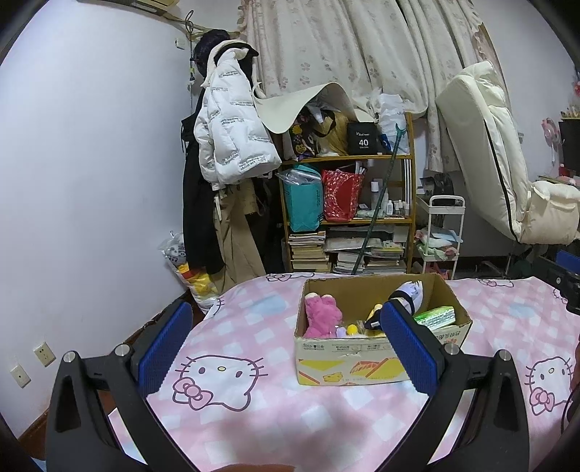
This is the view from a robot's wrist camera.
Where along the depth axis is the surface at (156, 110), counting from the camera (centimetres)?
It's 96.3 cm away.
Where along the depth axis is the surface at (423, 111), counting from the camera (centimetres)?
It's 92.4 cm away.
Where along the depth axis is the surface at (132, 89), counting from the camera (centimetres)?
It's 78.2 cm away.
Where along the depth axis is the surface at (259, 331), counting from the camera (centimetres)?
It's 42.3 cm away.
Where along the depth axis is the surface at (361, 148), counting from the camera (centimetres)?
It's 98.5 cm away.
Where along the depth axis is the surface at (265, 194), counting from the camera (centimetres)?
It's 129.8 cm away.
